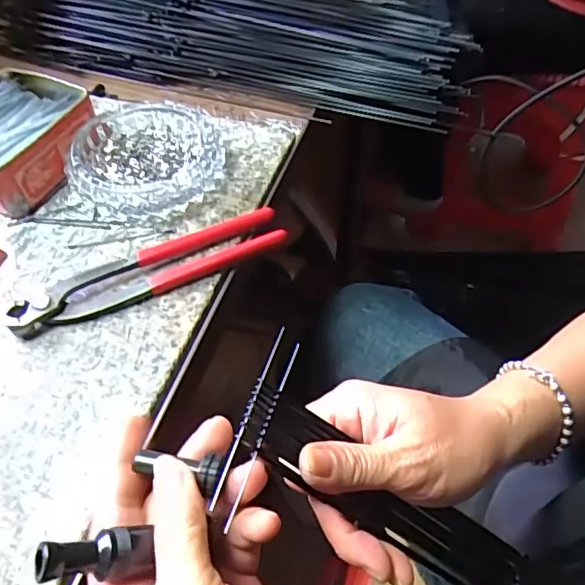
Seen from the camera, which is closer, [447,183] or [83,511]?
[83,511]

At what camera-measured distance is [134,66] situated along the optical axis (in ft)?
1.907

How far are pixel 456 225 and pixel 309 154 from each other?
53.4 centimetres

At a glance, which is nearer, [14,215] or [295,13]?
[14,215]

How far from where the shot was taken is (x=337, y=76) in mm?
534

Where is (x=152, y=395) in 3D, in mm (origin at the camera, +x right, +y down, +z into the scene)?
(-87, 63, 331)

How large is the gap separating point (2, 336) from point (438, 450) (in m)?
0.290

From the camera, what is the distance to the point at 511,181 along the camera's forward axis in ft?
4.798

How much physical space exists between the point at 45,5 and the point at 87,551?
68.7cm

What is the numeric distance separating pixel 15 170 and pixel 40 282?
0.304 feet

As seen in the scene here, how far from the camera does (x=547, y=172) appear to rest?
149.5cm

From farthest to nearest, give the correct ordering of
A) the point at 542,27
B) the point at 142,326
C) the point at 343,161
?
the point at 343,161 > the point at 542,27 > the point at 142,326

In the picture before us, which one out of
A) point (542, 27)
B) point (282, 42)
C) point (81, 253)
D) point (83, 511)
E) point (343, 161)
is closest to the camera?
point (83, 511)

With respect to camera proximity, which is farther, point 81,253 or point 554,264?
point 554,264

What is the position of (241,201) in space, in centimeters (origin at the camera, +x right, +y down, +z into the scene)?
(-4.1, -7.5, 43.4)

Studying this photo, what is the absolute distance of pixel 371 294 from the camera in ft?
1.818

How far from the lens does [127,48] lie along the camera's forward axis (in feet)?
1.922

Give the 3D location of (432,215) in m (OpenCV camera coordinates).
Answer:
(0.376, -0.207, 1.439)

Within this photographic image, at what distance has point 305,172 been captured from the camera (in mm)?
1228

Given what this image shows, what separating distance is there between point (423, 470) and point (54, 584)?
193 mm

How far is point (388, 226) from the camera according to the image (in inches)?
57.40

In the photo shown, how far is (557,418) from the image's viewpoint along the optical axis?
0.925ft

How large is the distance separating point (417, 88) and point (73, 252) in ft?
1.142
